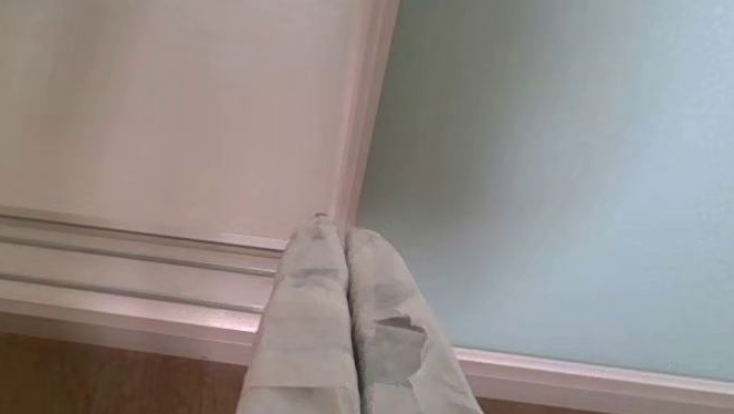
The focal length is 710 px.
Question: Checking: how far is point column 430, row 12 from my camera right now?
[1] 178 mm
[2] 667 mm
[3] 1292 mm
[4] 344 mm
Answer: 4

Question: camera to point column 708, row 358 distance pls
[1] 175 mm
[2] 1384 mm
[3] 695 mm
[4] 349 mm
Answer: 3

Question: What is the distance between the camera and point column 501, row 115?
[1] 692 mm
[2] 138 mm
[3] 405 mm
[4] 237 mm
Answer: 3

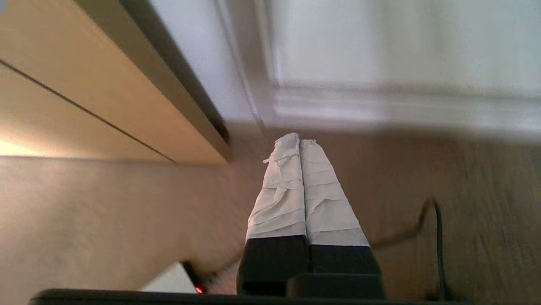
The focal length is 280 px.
Question: Checking: how far is point column 241, row 223 from my camera right now?
[1] 718 mm
[2] 1103 mm
Answer: 1

Question: camera to point column 214, row 224 distance pls
[1] 724 mm
[2] 492 mm
Answer: 1

Question: What is the distance between the camera and point column 372, row 137?
[1] 428 mm
[2] 237 mm
[3] 774 mm
[4] 131 mm
Answer: 3

